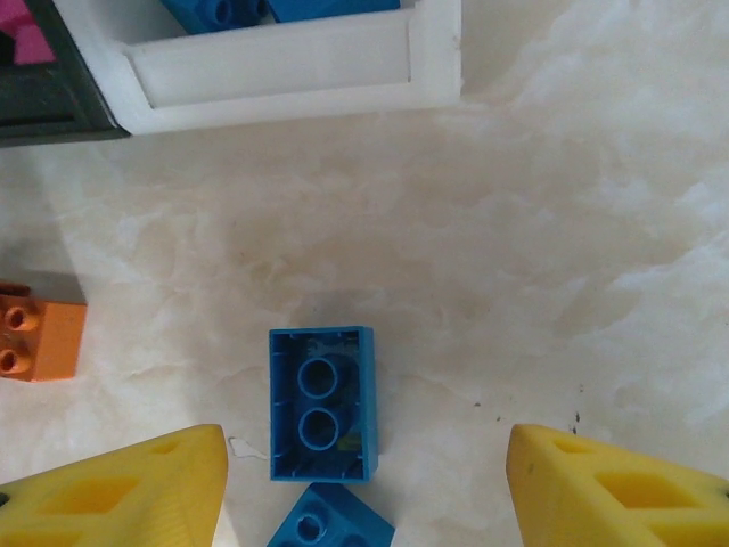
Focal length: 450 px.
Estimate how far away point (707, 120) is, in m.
0.15
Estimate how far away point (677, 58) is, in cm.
15.6
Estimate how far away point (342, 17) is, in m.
0.13
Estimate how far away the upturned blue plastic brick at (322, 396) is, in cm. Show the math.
Actual size ≈ 4.7 cm
Endpoints: (322, 329), (324, 482)
Size in the image = sqrt((324 - 322)^2 + (482 - 329)^2) = 153 px
Depth = focal length * actual size / size in the image = 450 * 4.7 / 153 = 13.8 cm
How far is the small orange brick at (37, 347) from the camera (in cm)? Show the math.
Actual size ≈ 3.1 cm
Endpoints: (34, 381), (43, 299)
Size in the image = sqrt((43 - 34)^2 + (381 - 299)^2) = 82 px
Depth = focal length * actual size / size in the image = 450 * 3.1 / 82 = 17.0 cm
